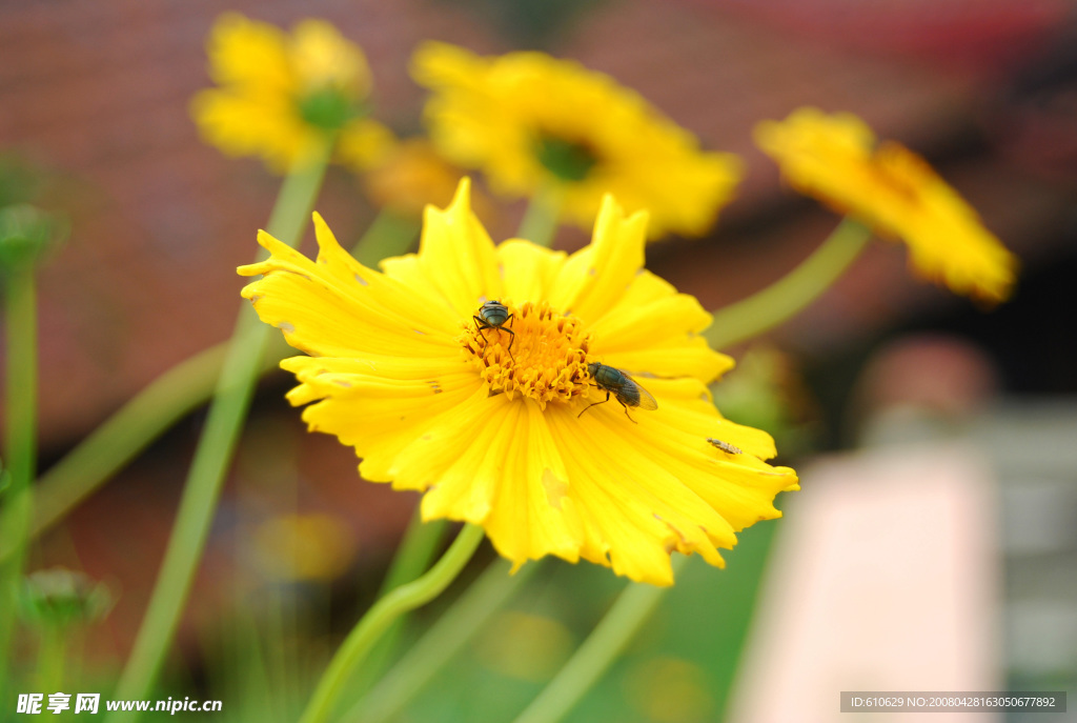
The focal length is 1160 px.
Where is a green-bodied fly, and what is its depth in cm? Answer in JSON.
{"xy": [620, 389], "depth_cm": 10.9}
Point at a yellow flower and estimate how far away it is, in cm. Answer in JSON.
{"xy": [524, 392], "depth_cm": 11.1}
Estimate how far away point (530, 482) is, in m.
0.101
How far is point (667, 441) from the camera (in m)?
0.111
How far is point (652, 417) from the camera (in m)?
0.113
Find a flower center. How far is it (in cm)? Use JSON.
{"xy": [531, 354], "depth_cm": 11.2}
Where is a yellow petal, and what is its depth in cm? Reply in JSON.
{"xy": [343, 303], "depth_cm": 10.4}
